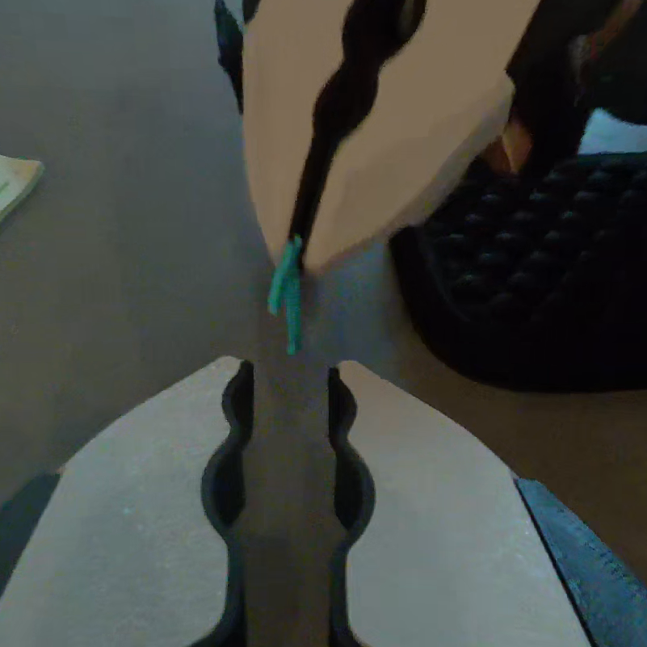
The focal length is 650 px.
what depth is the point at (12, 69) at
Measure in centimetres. 37.5 centimetres
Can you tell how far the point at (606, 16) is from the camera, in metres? 0.151 metres
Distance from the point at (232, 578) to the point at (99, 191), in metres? 0.275 metres
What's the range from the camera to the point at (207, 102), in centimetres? 36.9 centimetres
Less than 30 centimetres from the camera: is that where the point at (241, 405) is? yes
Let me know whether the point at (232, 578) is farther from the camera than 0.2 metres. no
